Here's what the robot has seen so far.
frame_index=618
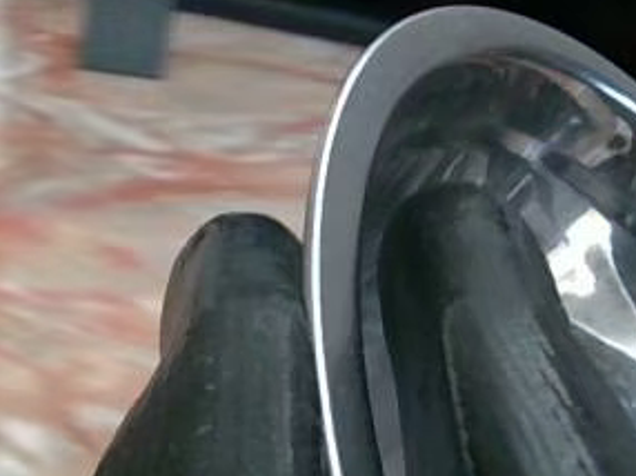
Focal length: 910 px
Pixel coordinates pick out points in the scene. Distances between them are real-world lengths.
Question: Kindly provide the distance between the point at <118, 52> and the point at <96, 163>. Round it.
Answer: Around 18cm

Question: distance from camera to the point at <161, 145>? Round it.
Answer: Around 56cm

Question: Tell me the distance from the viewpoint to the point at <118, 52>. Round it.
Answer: Around 67cm

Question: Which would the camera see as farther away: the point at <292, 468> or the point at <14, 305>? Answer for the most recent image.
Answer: The point at <14, 305>

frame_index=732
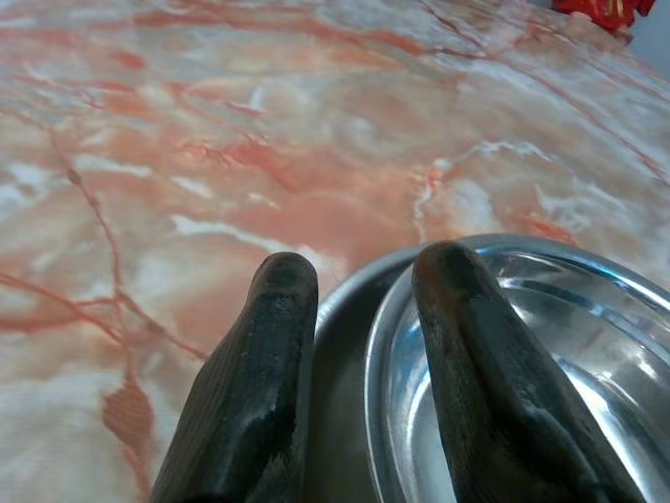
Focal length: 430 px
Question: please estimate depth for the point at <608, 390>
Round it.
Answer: Around 17cm

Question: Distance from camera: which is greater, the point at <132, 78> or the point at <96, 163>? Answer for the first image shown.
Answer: The point at <132, 78>

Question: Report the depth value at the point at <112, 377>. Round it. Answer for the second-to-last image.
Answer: Around 34cm

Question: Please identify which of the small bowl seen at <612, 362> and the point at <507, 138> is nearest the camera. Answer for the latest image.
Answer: The small bowl seen at <612, 362>

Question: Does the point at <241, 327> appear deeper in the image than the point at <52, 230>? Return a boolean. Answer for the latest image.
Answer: False

